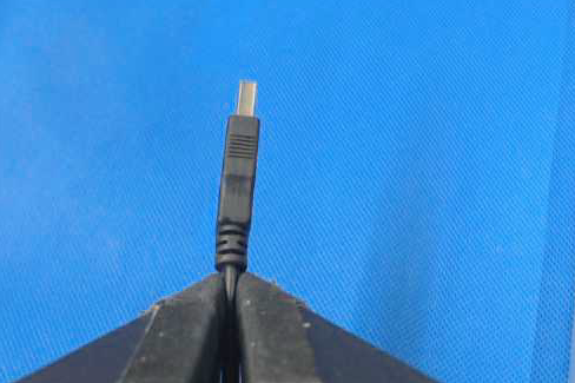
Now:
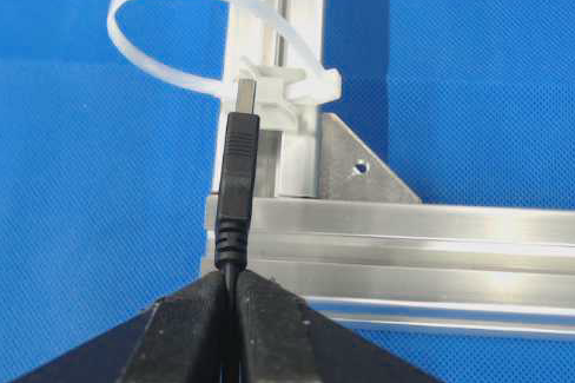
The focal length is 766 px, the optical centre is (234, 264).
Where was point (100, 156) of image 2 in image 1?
out of view
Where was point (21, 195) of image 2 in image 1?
out of view
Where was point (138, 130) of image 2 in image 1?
out of view
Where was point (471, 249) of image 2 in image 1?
out of view
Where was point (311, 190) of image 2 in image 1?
out of view
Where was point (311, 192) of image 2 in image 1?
out of view
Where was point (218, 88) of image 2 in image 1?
out of view
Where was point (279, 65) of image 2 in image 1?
out of view
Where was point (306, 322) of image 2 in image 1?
on the gripper
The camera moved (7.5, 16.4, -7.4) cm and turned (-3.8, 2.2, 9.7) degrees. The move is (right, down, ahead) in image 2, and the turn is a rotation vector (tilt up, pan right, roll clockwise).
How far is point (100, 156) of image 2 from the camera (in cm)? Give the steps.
Match in image 1: out of view, so can't triangulate
Depth ~ 25.4 cm
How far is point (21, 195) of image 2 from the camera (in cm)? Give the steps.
Match in image 1: out of view, so can't triangulate
Depth ~ 25.0 cm
